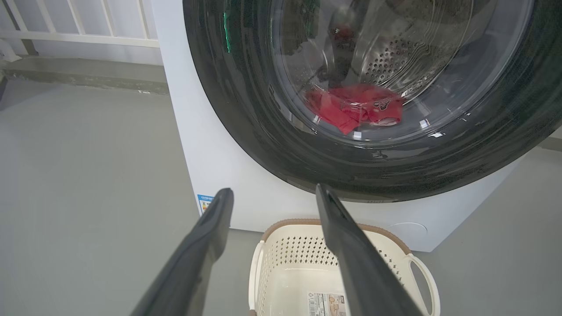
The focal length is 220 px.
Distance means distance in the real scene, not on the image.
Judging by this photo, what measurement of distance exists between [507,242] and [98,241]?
41.43 inches

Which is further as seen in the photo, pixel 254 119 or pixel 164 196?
pixel 164 196

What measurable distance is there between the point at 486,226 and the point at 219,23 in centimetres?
85.0

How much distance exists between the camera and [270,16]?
0.255 m

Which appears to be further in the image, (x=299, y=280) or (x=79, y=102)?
(x=79, y=102)

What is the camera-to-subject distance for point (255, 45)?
0.259 meters

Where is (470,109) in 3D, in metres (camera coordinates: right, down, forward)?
(0.256, -0.058, 0.282)

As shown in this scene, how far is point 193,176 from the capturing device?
424 millimetres

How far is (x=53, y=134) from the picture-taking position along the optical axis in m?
0.747

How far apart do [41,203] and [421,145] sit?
0.870m

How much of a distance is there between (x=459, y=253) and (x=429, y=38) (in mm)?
543

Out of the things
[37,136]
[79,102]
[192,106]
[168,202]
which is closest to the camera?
[192,106]

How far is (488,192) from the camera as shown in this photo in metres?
0.379

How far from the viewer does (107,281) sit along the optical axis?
16.40 inches

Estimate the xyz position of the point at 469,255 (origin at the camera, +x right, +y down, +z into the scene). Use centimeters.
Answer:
(48.4, 26.4, 53.2)

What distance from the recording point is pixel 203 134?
0.357 meters

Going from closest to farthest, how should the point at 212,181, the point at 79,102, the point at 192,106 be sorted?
the point at 192,106, the point at 212,181, the point at 79,102

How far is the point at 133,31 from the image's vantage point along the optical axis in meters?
0.935

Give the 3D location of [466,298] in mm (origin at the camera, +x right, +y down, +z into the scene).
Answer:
(407, 320, 447)

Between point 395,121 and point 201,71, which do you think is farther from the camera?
point 395,121

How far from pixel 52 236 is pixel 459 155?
818mm

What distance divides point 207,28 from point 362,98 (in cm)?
25.4

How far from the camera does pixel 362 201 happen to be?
0.361 metres
